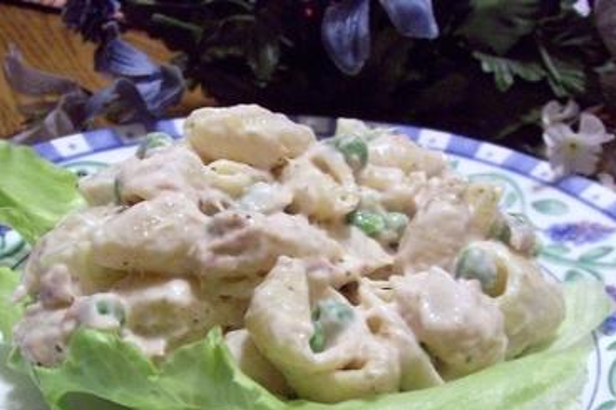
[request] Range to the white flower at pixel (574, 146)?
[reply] I'd estimate 0.589 m.
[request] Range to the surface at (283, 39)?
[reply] I'd estimate 0.645 m.
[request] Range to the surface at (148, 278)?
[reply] I'd estimate 0.430 m.
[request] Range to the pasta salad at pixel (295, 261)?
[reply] I'd estimate 0.421 m.
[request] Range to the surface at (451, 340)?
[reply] I'd estimate 0.426 m.
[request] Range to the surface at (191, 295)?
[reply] I'd estimate 0.425 m.
